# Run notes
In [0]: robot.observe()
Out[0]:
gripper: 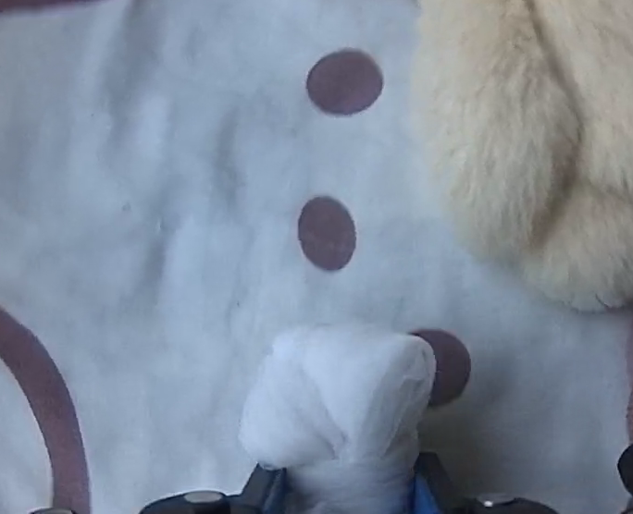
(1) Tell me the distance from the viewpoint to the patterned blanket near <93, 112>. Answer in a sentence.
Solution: The estimated depth of the patterned blanket near <93, 112> from the camera is 19.4cm.
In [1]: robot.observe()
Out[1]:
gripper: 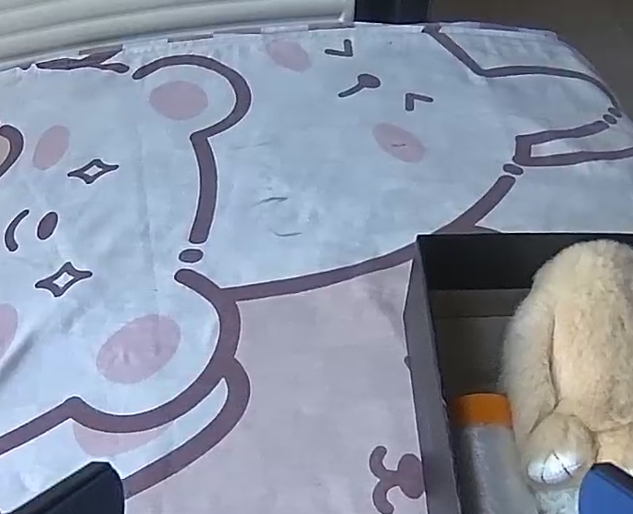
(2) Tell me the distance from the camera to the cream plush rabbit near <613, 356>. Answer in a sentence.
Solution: The cream plush rabbit near <613, 356> lies at roughly 29.3cm from the camera.
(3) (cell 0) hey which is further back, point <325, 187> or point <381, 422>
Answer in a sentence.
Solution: Between point <325, 187> and point <381, 422>, the one lying at greater depth is point <325, 187>.
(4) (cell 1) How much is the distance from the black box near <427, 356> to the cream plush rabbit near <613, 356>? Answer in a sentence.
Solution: Measured point to point, the black box near <427, 356> and the cream plush rabbit near <613, 356> are 8.6cm apart.
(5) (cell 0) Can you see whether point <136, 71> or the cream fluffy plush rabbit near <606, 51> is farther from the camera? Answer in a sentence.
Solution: Comparing how far point <136, 71> and the cream fluffy plush rabbit near <606, 51> are from the camera, the farther is point <136, 71>.
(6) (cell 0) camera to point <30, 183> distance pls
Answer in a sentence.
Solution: From where the picture was taken, point <30, 183> is about 19.1cm away.
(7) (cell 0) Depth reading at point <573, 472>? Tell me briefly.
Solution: The estimated depth of point <573, 472> from the camera is 17.4cm.
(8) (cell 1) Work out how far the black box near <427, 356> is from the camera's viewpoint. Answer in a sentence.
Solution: Measured from the camera, the black box near <427, 356> is 31.4cm away.
